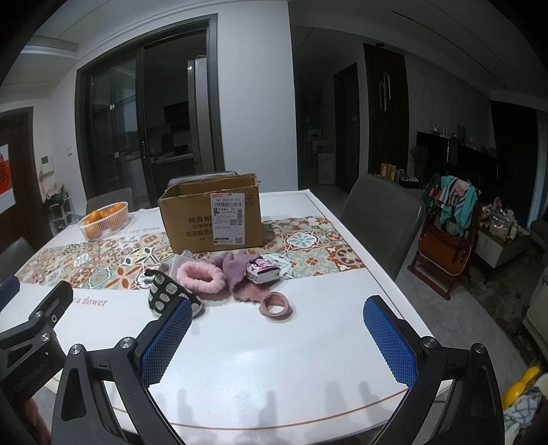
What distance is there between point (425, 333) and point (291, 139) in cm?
159.1

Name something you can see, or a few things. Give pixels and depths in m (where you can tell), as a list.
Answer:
- black-and-white patterned pouch (164, 293): 0.290 m
- mauve cloth (238, 265): 0.375 m
- small printed packet (263, 272): 0.356 m
- fluffy pink headband (200, 276): 0.352 m
- open cardboard box (211, 219): 0.452 m
- pink ring-shaped band (276, 305)

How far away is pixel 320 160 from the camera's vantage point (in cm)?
352.2

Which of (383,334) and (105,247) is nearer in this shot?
(383,334)

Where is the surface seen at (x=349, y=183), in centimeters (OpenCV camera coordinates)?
(115.0, -83.1, 313.6)

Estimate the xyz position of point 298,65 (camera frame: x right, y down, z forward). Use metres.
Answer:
(0.378, -3.012, 2.836)

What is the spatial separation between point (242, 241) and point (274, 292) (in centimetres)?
19.1

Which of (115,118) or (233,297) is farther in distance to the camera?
(115,118)

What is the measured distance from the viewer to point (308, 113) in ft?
11.576

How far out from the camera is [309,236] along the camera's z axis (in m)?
0.539

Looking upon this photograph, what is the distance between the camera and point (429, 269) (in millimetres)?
1301

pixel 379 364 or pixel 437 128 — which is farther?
pixel 437 128

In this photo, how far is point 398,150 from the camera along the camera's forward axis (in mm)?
2325

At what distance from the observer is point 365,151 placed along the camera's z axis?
2441 millimetres

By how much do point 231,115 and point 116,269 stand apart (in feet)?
4.584

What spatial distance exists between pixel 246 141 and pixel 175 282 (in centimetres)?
145.7

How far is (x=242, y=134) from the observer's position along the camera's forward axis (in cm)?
148.0

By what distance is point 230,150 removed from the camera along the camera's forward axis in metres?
1.530
